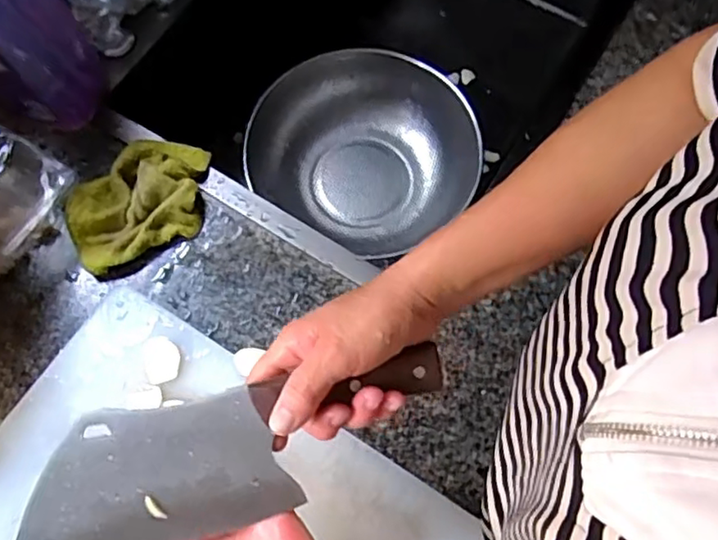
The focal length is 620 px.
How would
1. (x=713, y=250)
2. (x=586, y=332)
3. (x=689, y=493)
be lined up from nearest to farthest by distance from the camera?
(x=689, y=493)
(x=713, y=250)
(x=586, y=332)

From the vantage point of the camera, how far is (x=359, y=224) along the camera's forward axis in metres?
0.79

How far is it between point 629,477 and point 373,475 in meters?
0.28

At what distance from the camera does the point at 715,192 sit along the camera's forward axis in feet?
0.84

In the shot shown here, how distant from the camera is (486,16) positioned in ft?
3.14

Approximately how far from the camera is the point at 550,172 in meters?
0.35

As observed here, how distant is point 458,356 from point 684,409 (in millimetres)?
302

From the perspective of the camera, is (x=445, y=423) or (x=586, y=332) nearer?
(x=586, y=332)

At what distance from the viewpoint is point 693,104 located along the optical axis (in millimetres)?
329

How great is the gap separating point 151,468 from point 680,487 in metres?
0.27

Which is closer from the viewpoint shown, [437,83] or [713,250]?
[713,250]

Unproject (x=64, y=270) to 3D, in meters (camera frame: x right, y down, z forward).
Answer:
(-0.258, 0.000, 0.537)

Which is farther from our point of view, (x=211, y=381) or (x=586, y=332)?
(x=211, y=381)

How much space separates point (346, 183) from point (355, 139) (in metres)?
0.07

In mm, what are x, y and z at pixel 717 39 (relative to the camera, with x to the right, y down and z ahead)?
(174, -112, 309)

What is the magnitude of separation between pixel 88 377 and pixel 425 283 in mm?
303

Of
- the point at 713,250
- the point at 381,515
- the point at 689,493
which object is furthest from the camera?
the point at 381,515

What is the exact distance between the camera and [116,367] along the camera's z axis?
0.50 m

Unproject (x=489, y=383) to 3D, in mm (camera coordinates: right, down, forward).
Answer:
(108, 94, 521)

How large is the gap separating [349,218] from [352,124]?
13.1cm

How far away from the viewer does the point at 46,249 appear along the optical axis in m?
0.55

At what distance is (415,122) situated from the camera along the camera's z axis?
0.81 m

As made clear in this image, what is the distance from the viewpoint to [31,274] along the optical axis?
538 mm
